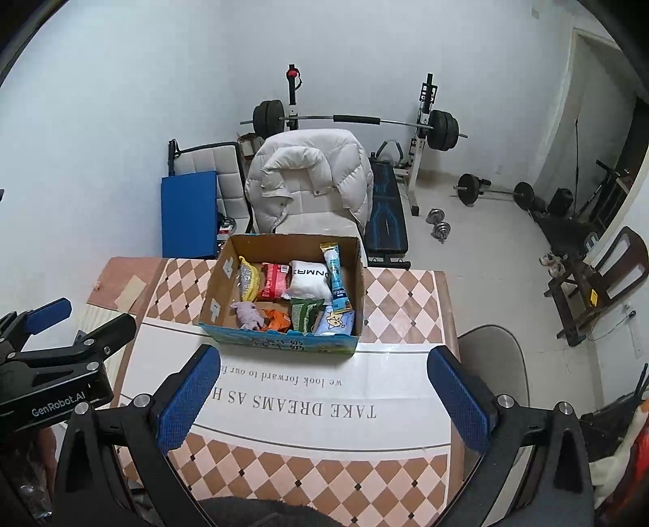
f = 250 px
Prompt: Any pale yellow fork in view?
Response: Nope

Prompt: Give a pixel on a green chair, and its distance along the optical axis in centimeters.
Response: This photo doesn't show any green chair.

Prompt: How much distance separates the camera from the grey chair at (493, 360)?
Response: Estimated at 42.9 cm.

